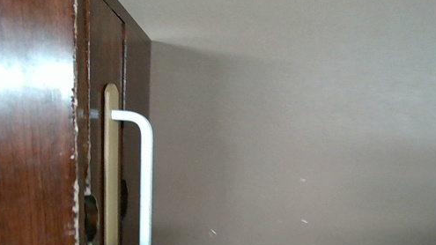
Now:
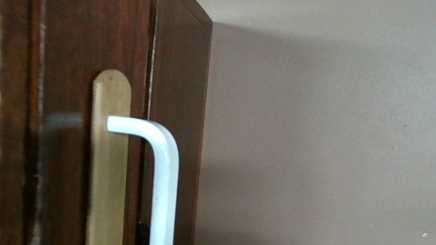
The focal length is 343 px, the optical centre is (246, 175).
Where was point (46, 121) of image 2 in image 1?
[90, 113]
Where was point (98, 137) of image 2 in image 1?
[107, 123]
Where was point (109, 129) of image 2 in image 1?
[113, 118]
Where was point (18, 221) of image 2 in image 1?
[82, 165]
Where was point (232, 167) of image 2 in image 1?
[173, 145]
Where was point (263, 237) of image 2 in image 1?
[199, 193]
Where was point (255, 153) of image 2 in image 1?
[189, 134]
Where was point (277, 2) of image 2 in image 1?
[196, 27]
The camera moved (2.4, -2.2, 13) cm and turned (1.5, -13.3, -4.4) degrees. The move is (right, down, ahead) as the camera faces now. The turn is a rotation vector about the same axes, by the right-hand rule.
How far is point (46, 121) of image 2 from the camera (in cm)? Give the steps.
Match in image 1: (90, 113)
Lens distortion: small
With the camera's turn undone = (90, 113) rotated by (-1.5, 13.3, 4.4) degrees = (183, 118)
Shift in x = 183 - 46 = 137 px
Pixels from centre = 183 - 246 = -63 px
Depth = (focal length · move right - pixels from centre · move ahead) / shift = (343 · 2.4 - (-63) · 13) / 137 = (823.2 - (-819)) / 137 = 1642.2 / 137 = 12.0 cm
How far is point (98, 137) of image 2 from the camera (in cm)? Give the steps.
Match in image 1: (107, 123)
Lens distortion: small
With the camera's turn undone = (107, 123) rotated by (-1.5, 13.3, 4.4) degrees = (197, 128)
Shift in x = 197 - 98 = 99 px
Pixels from centre = 197 - 246 = -49 px
Depth = (focal length · move right - pixels from centre · move ahead) / shift = (343 · 2.4 - (-49) · 13) / 99 = (823.2 - (-637)) / 99 = 1460.2 / 99 = 14.7 cm
